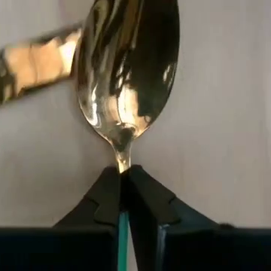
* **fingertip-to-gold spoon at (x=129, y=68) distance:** 4.7 cm
